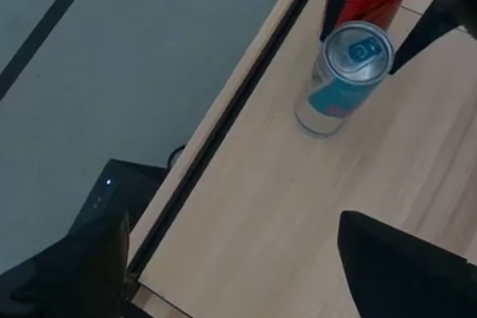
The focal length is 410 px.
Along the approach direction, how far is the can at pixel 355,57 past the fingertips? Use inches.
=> 8.6 inches.
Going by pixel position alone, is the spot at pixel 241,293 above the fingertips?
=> No.
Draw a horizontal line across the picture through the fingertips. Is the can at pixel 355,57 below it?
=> No.
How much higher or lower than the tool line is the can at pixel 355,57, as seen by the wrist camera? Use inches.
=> Up: 0.9 inches.
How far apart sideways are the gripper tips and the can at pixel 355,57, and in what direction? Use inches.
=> Right: 3.9 inches.
